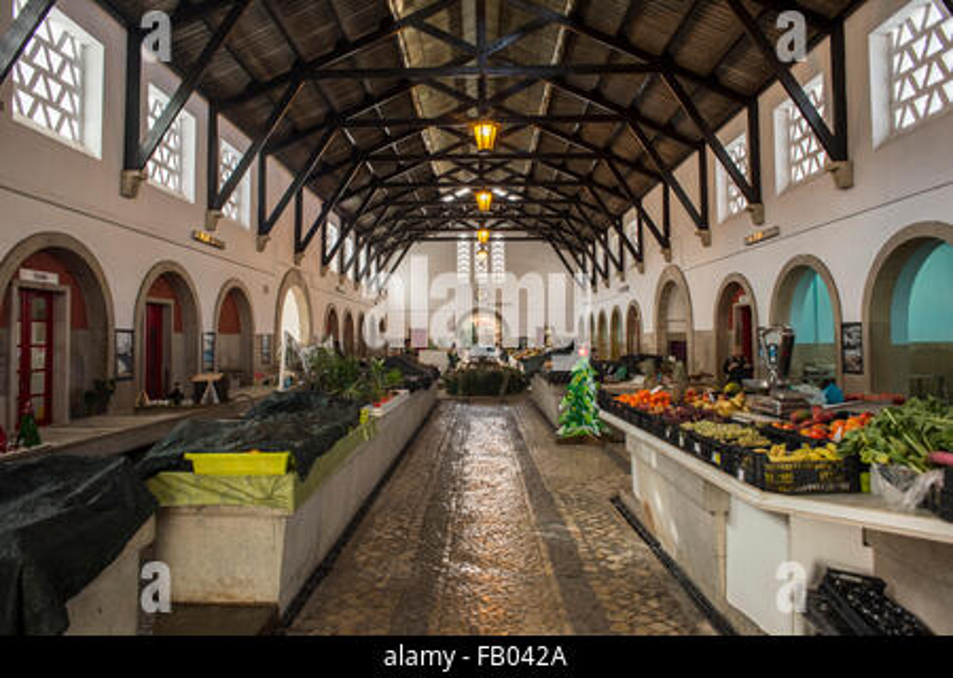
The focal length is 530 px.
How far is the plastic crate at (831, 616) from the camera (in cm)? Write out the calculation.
Edges: (812, 590), (835, 635)
True span: about 20.6 cm
Span in pixels = sqrt((835 - 812)^2 + (635 - 590)^2) = 51 px
Distance from the camera = focal length * true span / span in pixels = 530 * 20.6 / 51 = 214.1 cm
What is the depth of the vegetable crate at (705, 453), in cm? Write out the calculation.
Edges: (678, 437), (736, 465)
True span: about 34.6 cm
Span in pixels = sqrt((736 - 678)^2 + (465 - 437)^2) = 64 px
Distance from the camera = focal length * true span / span in pixels = 530 * 34.6 / 64 = 286.5 cm
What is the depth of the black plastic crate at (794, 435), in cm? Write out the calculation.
Edges: (758, 429), (829, 442)
True span: about 39.9 cm
Span in pixels = sqrt((829 - 758)^2 + (442 - 429)^2) = 72 px
Distance from the camera = focal length * true span / span in pixels = 530 * 39.9 / 72 = 293.7 cm
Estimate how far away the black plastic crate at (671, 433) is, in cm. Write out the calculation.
Edges: (656, 417), (679, 447)
True span: about 25.1 cm
Span in pixels = sqrt((679 - 656)^2 + (447 - 417)^2) = 38 px
Distance from the camera = focal length * true span / span in pixels = 530 * 25.1 / 38 = 350.1 cm
